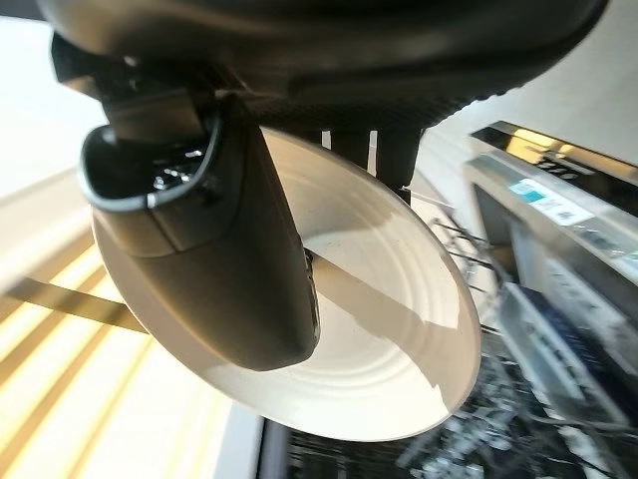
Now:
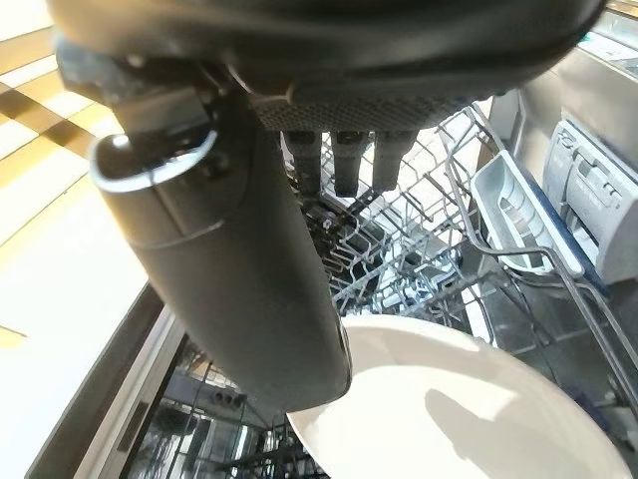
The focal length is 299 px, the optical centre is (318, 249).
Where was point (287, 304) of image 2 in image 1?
on the gripper
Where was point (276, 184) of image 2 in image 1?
on the gripper
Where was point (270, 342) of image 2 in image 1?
on the gripper
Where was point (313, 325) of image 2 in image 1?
on the gripper
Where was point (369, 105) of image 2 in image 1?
on the gripper
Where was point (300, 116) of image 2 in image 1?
on the gripper
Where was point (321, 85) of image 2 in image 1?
on the gripper
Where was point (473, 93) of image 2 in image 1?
on the gripper
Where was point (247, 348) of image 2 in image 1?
on the gripper
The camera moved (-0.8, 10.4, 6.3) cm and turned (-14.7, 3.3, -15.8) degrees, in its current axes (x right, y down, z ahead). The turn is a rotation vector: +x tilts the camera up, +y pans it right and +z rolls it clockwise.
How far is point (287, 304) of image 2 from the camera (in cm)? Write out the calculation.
In image 1: it moves with the camera, so can't triangulate
Depth: about 6.9 cm
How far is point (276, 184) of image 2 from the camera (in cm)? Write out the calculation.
In image 1: it moves with the camera, so can't triangulate
Depth: about 6.1 cm
